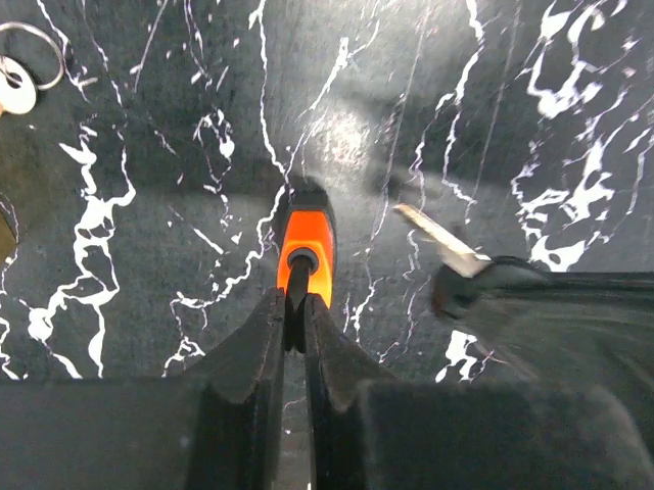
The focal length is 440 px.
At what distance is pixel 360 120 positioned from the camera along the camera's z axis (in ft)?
0.712

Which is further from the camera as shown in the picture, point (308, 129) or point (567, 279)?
point (308, 129)

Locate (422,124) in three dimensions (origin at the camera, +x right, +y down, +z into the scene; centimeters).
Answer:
(4.8, -6.1, 22.4)

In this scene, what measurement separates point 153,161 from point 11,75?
0.216 ft

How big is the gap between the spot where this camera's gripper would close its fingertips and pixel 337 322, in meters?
0.127

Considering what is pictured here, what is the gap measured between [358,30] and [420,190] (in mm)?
87

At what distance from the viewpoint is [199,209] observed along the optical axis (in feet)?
0.724

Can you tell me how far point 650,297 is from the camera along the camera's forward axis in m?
0.119

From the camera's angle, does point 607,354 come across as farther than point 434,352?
No

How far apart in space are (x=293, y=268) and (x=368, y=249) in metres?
0.106

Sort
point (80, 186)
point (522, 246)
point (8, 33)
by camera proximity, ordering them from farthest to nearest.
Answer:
1. point (522, 246)
2. point (80, 186)
3. point (8, 33)

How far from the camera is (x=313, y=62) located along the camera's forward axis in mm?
200

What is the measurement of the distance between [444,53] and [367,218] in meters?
0.089

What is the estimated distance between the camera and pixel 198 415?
0.115 feet

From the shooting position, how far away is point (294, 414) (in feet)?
0.977

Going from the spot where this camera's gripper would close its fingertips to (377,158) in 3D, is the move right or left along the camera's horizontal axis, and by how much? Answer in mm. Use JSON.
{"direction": "right", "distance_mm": 37}

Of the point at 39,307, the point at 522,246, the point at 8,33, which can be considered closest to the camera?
the point at 8,33

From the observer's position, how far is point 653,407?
0.411 feet

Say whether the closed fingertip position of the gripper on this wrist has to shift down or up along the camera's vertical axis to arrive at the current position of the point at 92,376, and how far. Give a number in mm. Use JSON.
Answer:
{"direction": "down", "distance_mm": 59}

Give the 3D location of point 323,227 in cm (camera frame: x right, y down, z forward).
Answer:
(-0.2, -0.7, 17.0)

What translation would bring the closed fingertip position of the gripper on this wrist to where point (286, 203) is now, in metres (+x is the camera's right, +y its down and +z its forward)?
(-0.010, -0.041, 0.080)

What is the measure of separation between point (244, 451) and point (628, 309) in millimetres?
115

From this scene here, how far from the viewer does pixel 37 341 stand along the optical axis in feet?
0.774

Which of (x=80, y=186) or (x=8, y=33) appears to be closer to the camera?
(x=8, y=33)

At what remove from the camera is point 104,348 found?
247mm

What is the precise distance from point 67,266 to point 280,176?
0.393 feet

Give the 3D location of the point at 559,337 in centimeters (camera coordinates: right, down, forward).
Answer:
(7.0, 2.8, 13.6)
